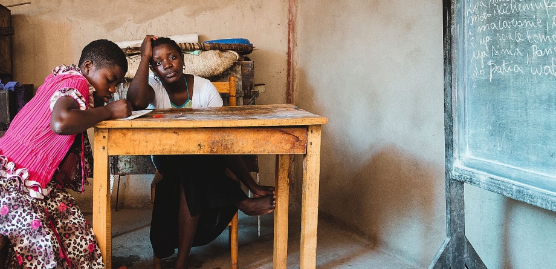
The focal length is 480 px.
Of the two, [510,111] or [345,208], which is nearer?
[510,111]

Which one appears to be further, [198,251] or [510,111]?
[198,251]

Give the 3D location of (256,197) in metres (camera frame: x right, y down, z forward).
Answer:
(-0.11, 0.33, 2.46)

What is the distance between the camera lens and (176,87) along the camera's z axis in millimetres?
2721

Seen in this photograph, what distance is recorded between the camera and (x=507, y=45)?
5.44ft

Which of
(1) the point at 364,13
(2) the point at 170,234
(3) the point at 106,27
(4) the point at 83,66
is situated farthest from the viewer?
(3) the point at 106,27

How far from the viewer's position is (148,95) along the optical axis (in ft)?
8.19

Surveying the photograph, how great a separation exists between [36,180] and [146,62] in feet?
2.94

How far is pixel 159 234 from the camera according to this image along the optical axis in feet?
8.26

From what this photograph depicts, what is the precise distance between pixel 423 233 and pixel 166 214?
1396mm

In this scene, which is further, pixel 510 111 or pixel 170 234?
pixel 170 234

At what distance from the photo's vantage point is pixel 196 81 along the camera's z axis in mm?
2798

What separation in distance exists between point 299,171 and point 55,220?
256 centimetres

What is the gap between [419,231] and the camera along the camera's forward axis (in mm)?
2661

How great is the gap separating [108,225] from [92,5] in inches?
96.6

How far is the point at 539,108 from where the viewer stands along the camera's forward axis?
5.15 feet

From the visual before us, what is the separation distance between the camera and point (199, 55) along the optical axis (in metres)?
3.34

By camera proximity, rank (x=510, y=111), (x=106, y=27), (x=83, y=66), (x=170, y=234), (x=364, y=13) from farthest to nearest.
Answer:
1. (x=106, y=27)
2. (x=364, y=13)
3. (x=170, y=234)
4. (x=83, y=66)
5. (x=510, y=111)

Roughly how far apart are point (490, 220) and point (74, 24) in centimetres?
328

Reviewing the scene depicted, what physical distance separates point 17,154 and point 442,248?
67.5 inches

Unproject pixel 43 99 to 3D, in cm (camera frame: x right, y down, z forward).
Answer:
(-91, -14, 182)

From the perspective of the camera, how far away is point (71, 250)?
5.77 ft

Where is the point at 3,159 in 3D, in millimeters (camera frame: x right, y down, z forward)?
(-1009, 92, 1711)
